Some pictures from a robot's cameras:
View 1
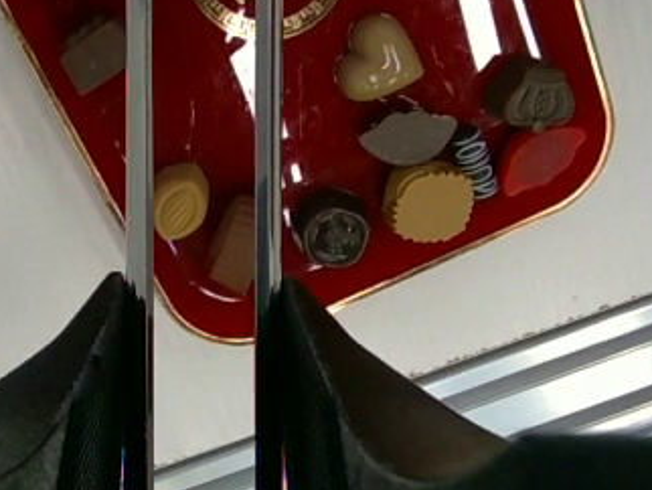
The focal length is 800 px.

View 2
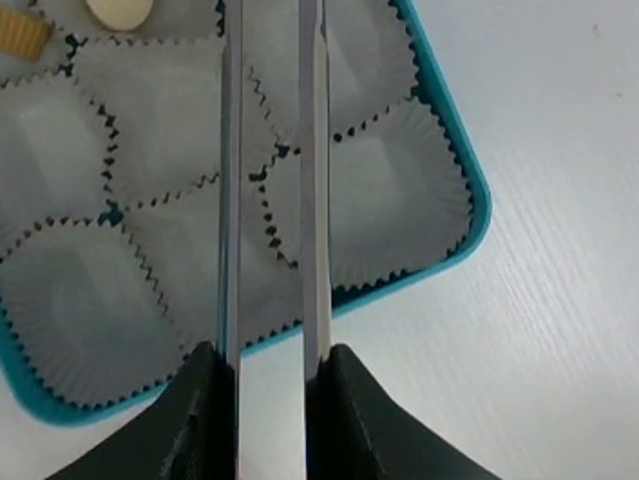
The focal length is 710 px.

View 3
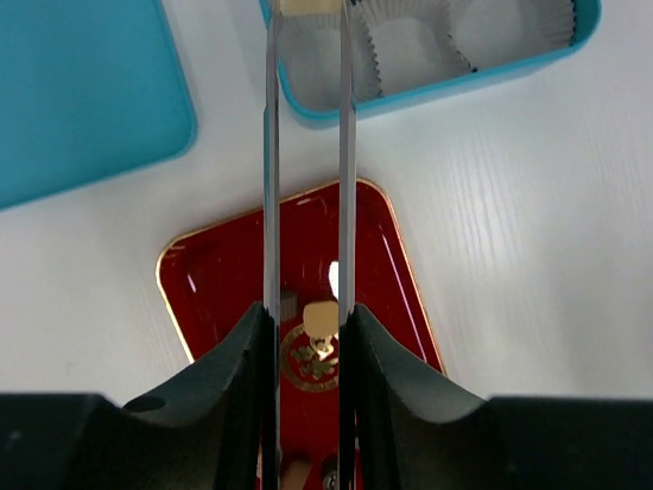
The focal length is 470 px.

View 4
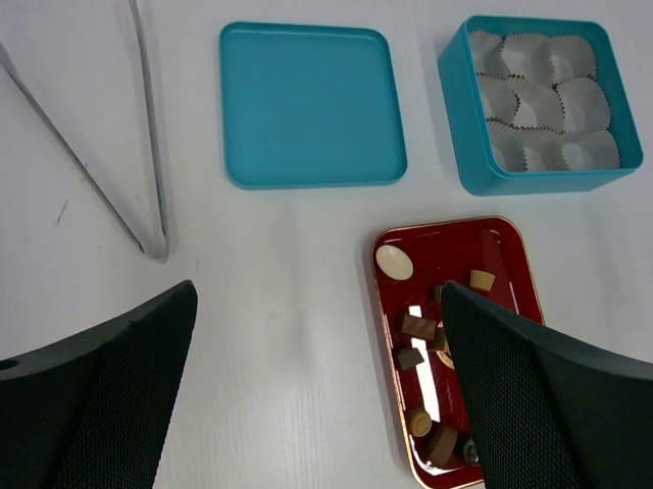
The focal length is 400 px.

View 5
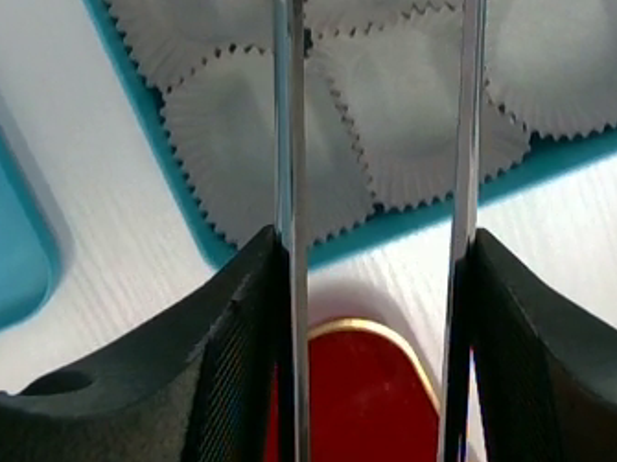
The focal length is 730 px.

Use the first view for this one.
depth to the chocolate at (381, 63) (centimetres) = 26.5
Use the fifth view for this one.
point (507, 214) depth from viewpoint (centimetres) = 28.4
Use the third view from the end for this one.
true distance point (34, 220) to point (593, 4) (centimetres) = 38.3
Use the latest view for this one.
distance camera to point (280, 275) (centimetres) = 12.8
